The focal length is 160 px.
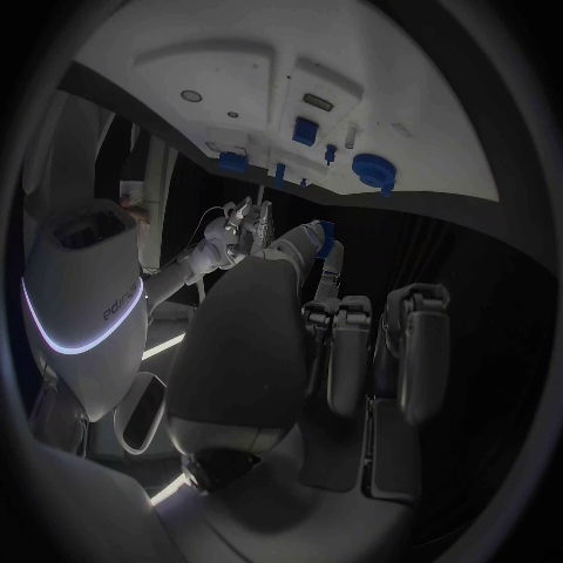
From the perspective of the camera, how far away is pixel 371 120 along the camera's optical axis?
10.0 cm

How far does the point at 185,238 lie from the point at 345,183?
1452 mm

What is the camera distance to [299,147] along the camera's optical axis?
210 mm

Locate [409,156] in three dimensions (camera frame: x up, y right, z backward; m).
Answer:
(0.108, 0.136, -0.116)

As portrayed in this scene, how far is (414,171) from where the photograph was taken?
0.136m

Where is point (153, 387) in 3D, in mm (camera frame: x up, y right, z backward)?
(-251, -386, -335)

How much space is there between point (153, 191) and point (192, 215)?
20.55 inches

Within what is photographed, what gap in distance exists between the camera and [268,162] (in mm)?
317

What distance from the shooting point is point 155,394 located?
0.330 metres

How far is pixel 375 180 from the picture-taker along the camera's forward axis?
0.564 feet

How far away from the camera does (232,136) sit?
0.196 metres

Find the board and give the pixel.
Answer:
(388, 72)

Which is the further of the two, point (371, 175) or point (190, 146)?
point (190, 146)

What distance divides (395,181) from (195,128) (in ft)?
1.062

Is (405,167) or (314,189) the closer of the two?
(405,167)

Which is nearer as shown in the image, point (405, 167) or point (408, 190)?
point (405, 167)

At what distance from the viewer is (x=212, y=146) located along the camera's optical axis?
0.205 meters

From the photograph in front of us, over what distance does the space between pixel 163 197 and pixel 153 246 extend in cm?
43.6
